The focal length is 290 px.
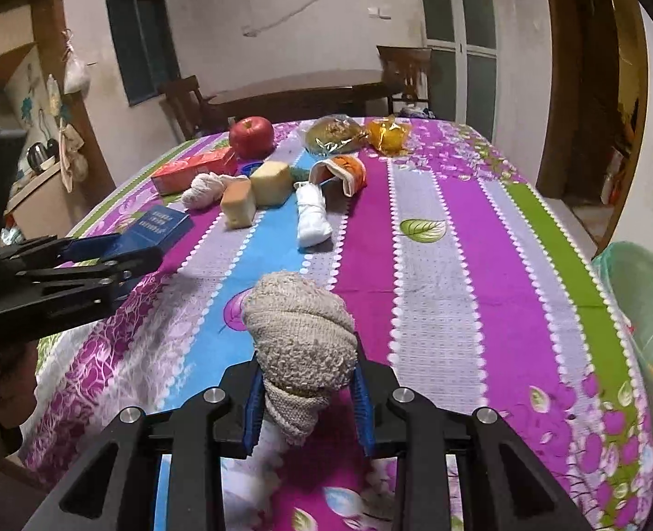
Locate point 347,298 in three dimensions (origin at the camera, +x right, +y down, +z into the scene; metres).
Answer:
(0.015, 0.024, 0.201)

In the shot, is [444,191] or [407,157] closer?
[444,191]

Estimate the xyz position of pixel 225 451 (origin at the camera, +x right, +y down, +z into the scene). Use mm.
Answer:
(-26, 49, 60)

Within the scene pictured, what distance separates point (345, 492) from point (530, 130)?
2.52 m

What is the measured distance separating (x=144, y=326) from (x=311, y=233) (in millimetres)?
162

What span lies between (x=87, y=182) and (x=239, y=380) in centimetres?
184.9

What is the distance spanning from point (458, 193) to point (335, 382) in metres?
0.29

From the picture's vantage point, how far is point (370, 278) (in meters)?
0.21

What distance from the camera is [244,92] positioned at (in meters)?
1.32

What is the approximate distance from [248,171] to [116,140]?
1511 millimetres

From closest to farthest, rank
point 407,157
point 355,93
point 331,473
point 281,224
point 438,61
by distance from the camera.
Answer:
point 331,473
point 281,224
point 407,157
point 355,93
point 438,61

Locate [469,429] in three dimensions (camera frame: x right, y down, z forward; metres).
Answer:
(0.042, 0.046, 0.064)

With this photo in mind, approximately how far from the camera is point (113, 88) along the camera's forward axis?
1.10 meters

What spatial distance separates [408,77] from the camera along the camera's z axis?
179.4cm

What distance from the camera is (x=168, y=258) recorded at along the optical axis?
0.867 feet

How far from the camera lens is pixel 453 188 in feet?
1.03

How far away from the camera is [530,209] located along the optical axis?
0.892ft

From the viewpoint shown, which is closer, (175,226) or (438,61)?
(175,226)

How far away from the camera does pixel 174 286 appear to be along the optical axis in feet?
0.76

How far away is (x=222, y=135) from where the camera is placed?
652mm

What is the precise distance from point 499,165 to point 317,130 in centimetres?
30.2

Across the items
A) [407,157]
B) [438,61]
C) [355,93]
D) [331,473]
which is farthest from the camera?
[438,61]

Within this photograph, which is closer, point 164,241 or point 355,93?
point 164,241
